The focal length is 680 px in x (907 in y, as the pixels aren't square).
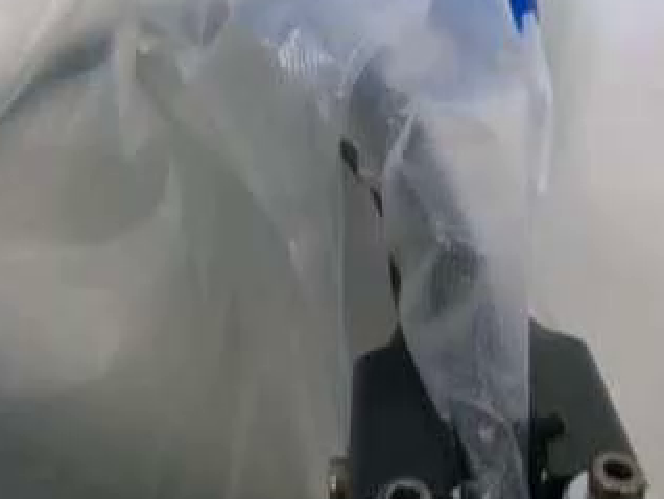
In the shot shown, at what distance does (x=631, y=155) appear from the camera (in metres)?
0.329

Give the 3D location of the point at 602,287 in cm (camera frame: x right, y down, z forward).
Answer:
(14.6, 1.5, 35.4)

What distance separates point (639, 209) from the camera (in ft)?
1.097

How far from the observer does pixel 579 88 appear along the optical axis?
0.333m

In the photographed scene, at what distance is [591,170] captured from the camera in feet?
1.115

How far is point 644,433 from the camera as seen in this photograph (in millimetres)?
363

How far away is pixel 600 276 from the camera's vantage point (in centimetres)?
35.2

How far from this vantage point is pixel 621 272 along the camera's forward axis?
347mm

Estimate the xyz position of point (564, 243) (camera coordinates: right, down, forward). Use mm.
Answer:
(125, -2, 356)

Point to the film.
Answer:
(243, 130)

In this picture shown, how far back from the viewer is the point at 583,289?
1.175ft
